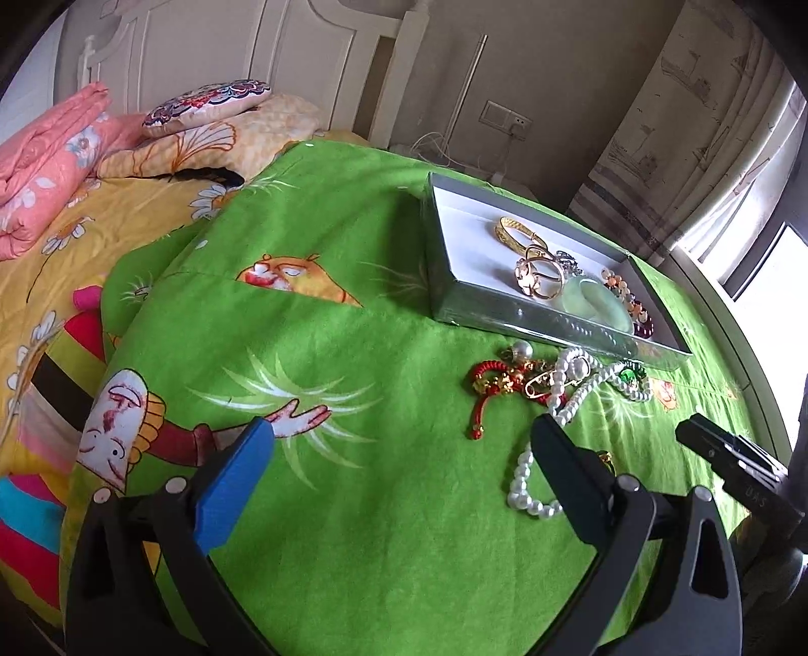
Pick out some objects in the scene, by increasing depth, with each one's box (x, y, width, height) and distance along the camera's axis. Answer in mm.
gray jewelry box: [422, 172, 269, 198], 161 mm
white pearl necklace: [507, 347, 145, 172], 168 mm
green jade bangle: [554, 276, 79, 58], 218 mm
brown beaded bracelet: [601, 268, 53, 71], 263 mm
gold bracelet: [494, 217, 58, 41], 271 mm
patterned pillow: [97, 94, 224, 89], 510 mm
white wall socket: [479, 100, 54, 40], 811 mm

